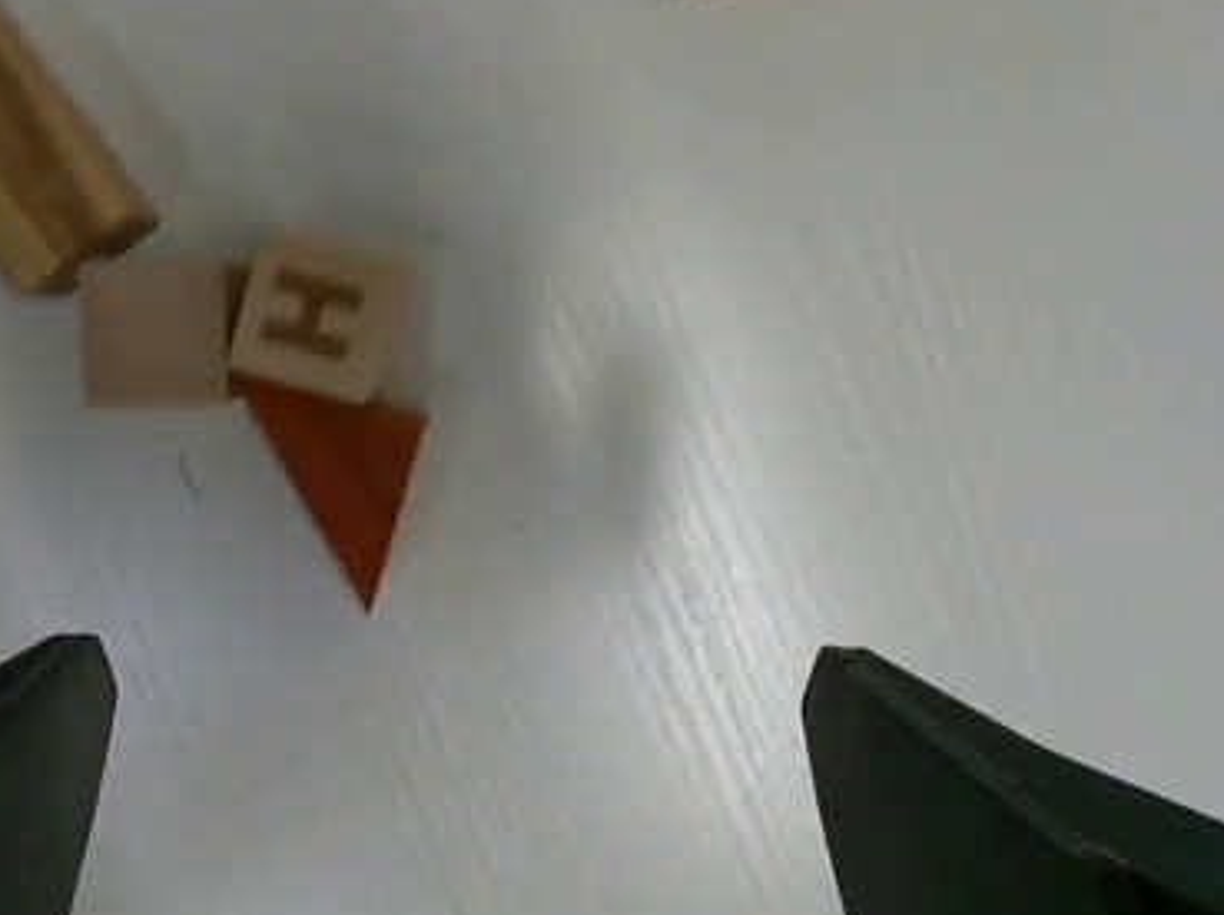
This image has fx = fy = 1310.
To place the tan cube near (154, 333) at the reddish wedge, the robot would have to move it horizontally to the right in the image.
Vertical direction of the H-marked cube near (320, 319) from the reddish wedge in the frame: up
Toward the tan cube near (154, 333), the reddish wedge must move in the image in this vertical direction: up.
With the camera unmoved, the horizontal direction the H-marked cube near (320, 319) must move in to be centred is right.
